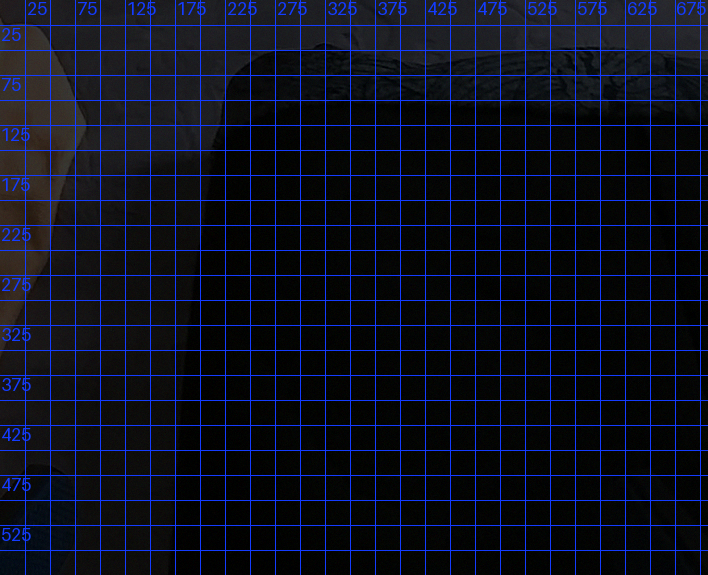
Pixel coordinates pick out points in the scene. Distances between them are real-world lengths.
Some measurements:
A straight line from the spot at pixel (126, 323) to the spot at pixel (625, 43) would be 27.9 cm long.
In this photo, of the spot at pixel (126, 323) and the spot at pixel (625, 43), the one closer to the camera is the spot at pixel (126, 323).
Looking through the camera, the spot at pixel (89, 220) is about 26.8 cm away.
